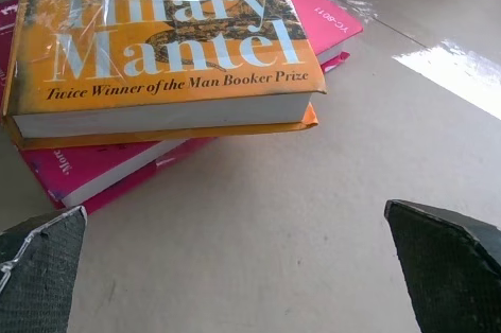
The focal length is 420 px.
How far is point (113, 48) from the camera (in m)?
0.174
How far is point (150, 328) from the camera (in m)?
0.157
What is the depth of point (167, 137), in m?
0.178
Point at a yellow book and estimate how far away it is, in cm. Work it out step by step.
Position in the image: (158, 30)
Endpoints: (15, 31), (303, 31)
Apparent span = 303 - 15 = 288 px
Physical span ≈ 12.5 cm
Depth = focal length × physical span / apparent span = 420 × 12.5 / 288 = 18.2 cm
